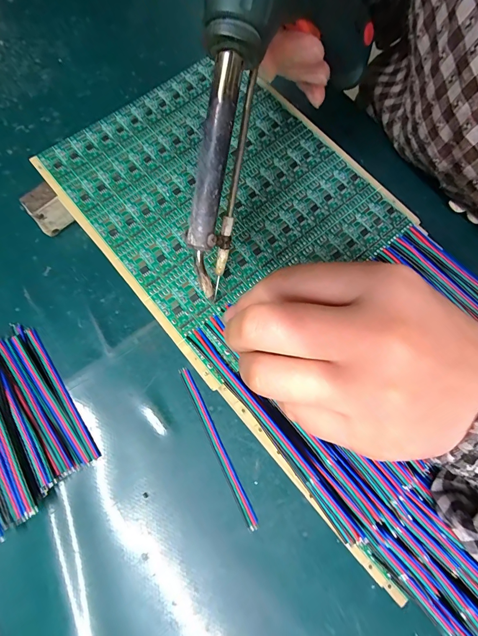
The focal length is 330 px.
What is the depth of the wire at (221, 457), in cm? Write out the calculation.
Edge pixels: (182, 368), (255, 530)
Actual size ≈ 10.5 cm
Apparent size = √((255 − 182)² + (530 − 368)²) = 178 px
Distance = focal length × actual size ÷ apparent size = 330 × 10.5 ÷ 178 = 19.5 cm
